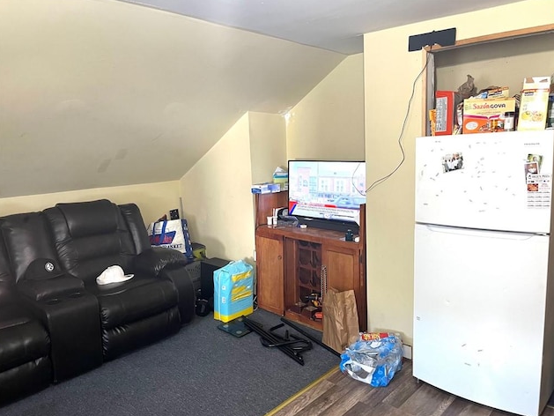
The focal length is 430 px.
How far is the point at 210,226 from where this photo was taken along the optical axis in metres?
4.33

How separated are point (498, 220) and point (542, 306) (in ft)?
1.49

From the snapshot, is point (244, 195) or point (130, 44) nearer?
point (130, 44)

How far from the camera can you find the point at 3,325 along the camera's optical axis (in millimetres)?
2488

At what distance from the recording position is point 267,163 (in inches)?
156

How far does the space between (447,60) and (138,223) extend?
105 inches

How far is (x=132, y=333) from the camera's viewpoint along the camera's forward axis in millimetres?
2946

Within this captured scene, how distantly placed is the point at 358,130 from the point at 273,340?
184 cm

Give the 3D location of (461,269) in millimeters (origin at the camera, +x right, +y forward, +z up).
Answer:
(984, 2293, -327)

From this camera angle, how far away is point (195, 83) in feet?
10.2

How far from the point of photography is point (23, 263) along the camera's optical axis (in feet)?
9.77

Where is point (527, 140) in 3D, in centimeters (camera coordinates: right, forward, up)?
(119, 204, 32)

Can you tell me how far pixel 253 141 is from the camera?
12.6 ft

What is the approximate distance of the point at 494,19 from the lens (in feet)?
7.62

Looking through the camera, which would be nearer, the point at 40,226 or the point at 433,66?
the point at 433,66

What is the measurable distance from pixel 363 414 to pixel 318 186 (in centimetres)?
181

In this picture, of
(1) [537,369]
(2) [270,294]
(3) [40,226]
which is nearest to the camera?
(1) [537,369]

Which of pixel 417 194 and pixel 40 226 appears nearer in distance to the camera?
pixel 417 194

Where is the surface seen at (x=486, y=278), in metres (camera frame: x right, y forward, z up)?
(1.08, 2.21, -0.36)

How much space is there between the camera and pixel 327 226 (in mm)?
3476

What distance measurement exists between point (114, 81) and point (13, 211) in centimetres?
148

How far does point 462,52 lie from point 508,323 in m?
1.66

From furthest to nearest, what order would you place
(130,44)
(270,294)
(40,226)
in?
(270,294) → (40,226) → (130,44)
